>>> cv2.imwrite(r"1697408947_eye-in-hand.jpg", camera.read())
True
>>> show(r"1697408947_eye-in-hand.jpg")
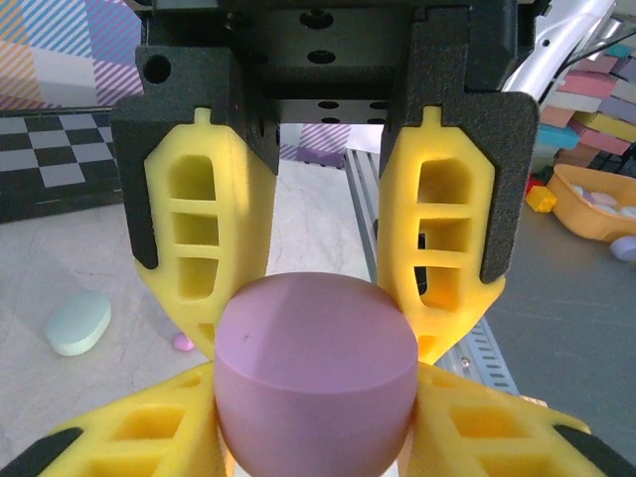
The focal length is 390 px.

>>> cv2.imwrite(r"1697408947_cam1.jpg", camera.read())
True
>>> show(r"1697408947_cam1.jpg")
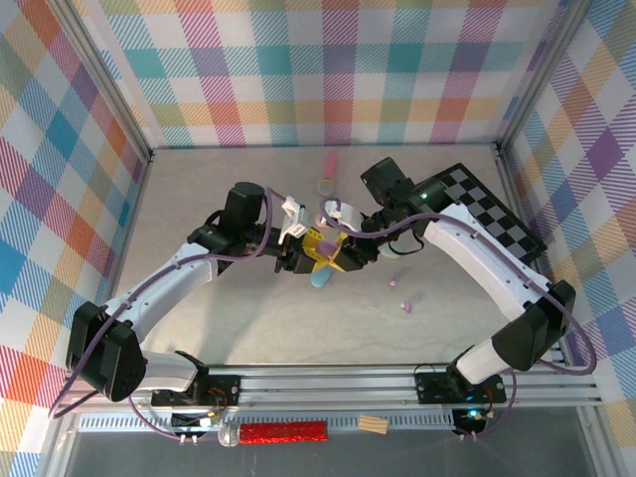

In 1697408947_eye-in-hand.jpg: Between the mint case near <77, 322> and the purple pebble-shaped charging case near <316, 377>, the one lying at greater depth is the mint case.
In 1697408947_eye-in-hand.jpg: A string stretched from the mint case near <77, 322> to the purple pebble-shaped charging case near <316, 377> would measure 0.344 m.
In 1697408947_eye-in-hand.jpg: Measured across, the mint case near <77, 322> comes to 0.042 m.
